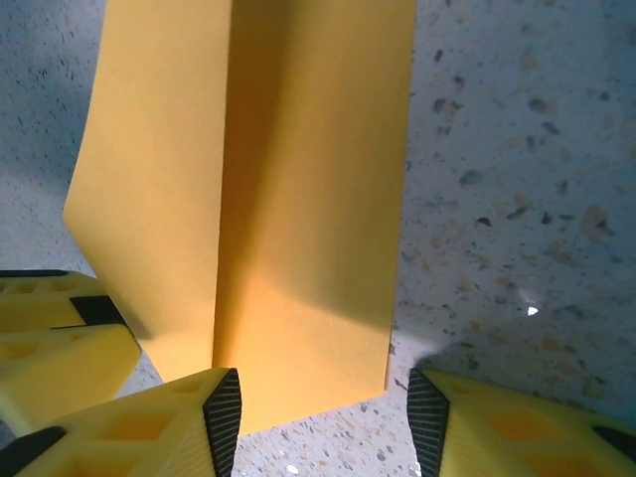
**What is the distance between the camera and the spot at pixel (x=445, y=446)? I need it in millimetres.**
69

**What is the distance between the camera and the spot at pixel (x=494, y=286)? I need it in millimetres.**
72

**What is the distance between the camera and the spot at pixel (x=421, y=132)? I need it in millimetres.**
70

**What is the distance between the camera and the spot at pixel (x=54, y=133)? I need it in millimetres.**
189

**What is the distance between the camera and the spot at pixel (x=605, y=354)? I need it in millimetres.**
63

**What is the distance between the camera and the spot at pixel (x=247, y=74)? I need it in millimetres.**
88

